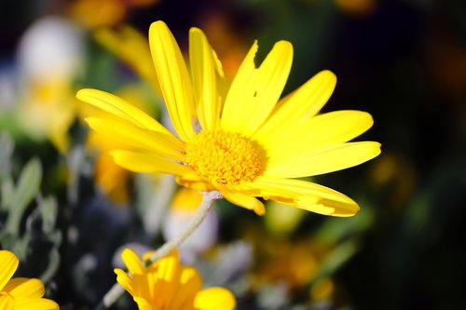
camera depth of the flower disc floret ... 189 millimeters
lens-to-yellow flower seen at (239, 128) distance ... 200 millimeters
distance camera to the point at (222, 135) ... 196 millimeters
est. distance the yellow petal seen at (172, 78) to the flower disc floret seen at (224, 157) ... 17 millimeters
estimated depth of the yellow petal seen at (172, 78) ... 185 millimeters
estimated depth of the point at (326, 123) ... 191 millimeters
